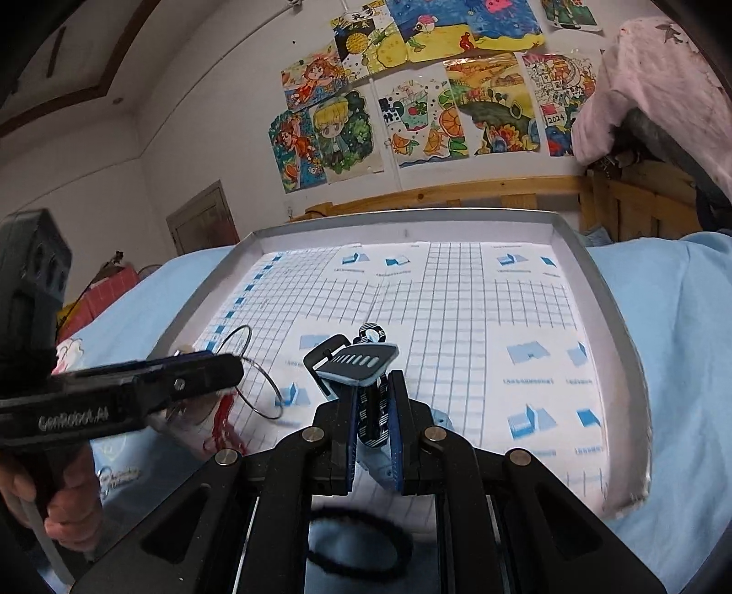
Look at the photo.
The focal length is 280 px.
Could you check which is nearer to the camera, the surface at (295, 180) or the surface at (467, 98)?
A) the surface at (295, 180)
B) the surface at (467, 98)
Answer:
B
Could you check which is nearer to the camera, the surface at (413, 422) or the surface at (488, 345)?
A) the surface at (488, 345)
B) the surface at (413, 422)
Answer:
B
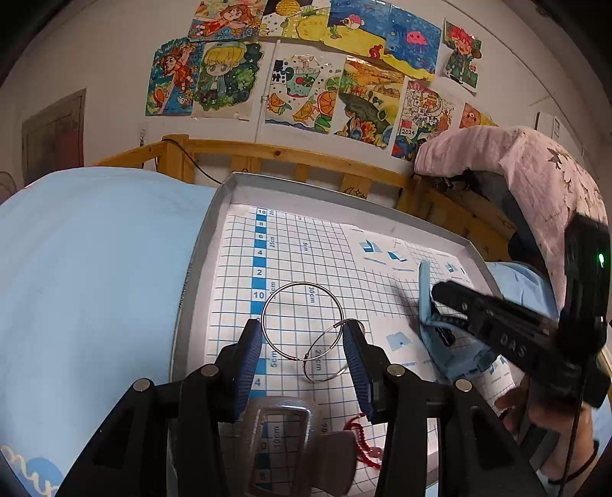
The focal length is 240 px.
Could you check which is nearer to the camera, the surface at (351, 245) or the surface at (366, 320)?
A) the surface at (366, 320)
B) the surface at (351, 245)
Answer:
A
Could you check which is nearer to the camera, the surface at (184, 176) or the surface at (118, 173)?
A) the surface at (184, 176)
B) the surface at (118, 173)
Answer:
B
